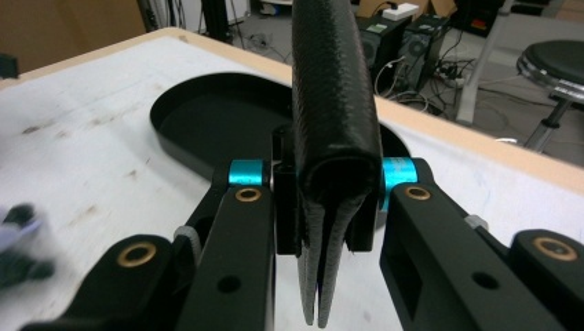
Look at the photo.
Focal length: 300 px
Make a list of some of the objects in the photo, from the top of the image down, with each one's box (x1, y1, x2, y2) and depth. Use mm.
1. cardboard box: [0, 0, 146, 73]; 1325 mm
2. black computer tower: [395, 14, 449, 91]; 1443 mm
3. black computer tower: [355, 15, 412, 90]; 1369 mm
4. black round stool: [517, 40, 584, 152]; 739 mm
5. black oval tray: [150, 73, 409, 179]; 360 mm

